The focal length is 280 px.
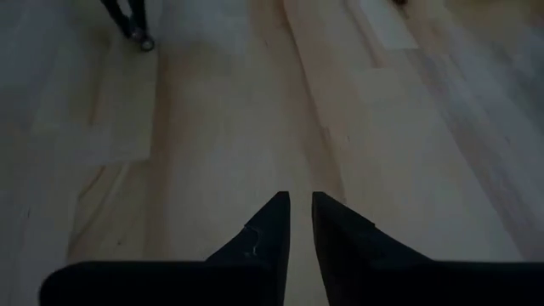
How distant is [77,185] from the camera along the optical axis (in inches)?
7.51

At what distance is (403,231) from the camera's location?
188 mm

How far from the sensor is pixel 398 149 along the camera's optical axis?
223mm

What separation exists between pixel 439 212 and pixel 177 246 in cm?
18.3

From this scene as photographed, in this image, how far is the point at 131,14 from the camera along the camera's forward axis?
0.276 m

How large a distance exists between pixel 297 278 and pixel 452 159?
15.9 centimetres

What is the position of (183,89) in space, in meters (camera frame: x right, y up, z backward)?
(-0.080, 0.057, -0.242)

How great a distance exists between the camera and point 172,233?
0.178 m

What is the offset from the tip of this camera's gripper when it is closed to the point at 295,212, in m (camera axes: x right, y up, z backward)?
(0.004, -0.021, -0.081)

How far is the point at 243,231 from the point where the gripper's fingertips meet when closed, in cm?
4.4

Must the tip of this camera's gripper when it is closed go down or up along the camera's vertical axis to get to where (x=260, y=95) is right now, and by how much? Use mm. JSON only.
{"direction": "up", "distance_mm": 71}

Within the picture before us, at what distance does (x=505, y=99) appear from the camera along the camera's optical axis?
0.261 m

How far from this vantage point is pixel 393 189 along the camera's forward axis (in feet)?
0.669

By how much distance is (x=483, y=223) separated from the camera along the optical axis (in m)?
0.195

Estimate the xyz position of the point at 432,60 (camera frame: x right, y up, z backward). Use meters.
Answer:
(0.165, 0.098, -0.283)

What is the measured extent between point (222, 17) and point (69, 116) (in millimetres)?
180

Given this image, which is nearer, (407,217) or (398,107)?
(407,217)

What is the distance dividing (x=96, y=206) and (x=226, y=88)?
0.136 m

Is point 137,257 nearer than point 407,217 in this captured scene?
Yes

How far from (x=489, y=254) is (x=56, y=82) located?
365 mm

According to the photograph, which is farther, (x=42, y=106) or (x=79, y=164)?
(x=42, y=106)

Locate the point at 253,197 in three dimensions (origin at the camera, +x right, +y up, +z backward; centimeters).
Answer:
(-1.4, -3.0, -19.4)

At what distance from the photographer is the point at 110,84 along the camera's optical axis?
0.240 meters

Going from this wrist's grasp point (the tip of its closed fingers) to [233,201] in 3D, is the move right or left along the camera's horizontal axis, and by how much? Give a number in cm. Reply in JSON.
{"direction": "left", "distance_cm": 3.9}

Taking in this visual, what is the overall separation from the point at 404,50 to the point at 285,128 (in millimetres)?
168

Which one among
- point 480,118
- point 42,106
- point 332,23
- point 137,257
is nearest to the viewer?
point 137,257

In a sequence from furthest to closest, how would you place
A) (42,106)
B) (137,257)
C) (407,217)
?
(42,106)
(407,217)
(137,257)
